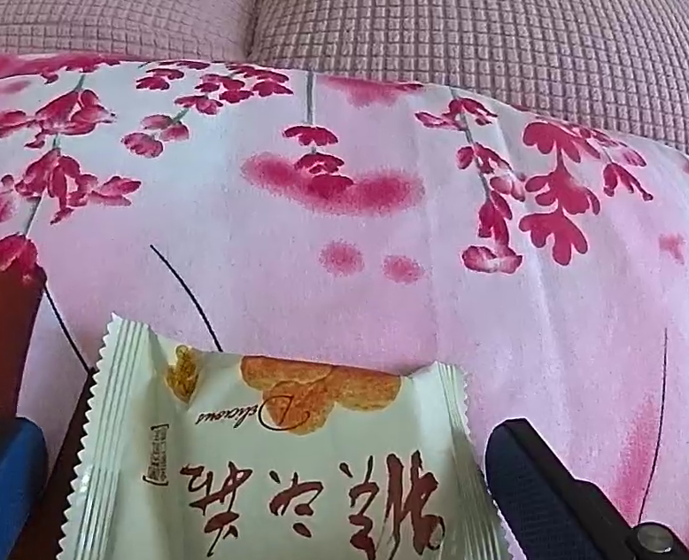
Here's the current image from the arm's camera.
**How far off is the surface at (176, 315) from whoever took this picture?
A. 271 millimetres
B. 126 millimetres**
B.

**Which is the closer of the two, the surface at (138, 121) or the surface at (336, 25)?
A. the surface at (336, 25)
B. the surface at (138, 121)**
B.

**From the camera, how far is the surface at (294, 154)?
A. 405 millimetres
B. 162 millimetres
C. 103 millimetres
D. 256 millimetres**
B.

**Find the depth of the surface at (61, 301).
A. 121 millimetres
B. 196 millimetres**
A.

